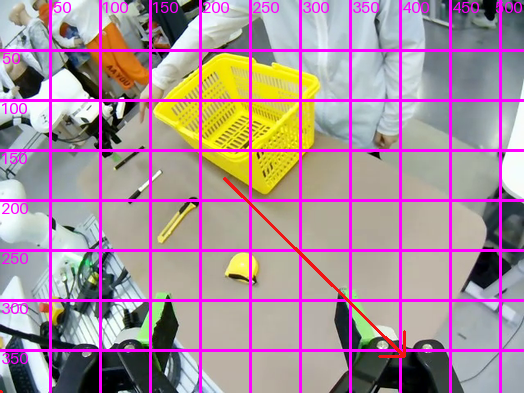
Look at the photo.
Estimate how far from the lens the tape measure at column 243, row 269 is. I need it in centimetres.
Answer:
58.5 centimeters
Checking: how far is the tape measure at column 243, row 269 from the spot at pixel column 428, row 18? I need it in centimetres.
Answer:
331.2 centimeters
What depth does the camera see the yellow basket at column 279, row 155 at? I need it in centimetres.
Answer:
61.7 centimeters
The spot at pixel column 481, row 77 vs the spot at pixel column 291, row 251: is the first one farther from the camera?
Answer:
yes
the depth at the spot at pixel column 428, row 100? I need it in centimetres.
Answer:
185.4 centimeters
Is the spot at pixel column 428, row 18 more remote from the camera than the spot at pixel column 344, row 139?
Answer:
yes
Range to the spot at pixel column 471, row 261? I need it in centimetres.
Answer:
47.3 centimeters
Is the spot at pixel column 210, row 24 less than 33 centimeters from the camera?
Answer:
no
